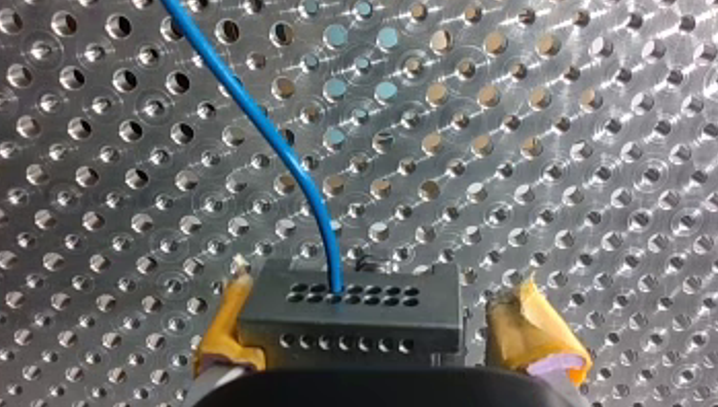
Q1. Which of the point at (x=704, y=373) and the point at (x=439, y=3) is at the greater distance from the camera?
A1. The point at (x=704, y=373) is the farther one.

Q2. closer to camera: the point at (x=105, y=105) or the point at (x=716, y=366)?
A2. Should be the point at (x=105, y=105).

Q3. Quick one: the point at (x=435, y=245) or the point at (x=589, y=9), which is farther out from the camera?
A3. The point at (x=435, y=245), by depth.

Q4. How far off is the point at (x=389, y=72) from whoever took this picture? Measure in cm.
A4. That's 24.0 centimeters.

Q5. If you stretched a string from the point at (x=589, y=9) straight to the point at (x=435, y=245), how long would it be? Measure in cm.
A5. Looks like 11.1 centimeters.

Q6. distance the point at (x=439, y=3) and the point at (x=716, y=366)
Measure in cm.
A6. About 21.6 centimeters.

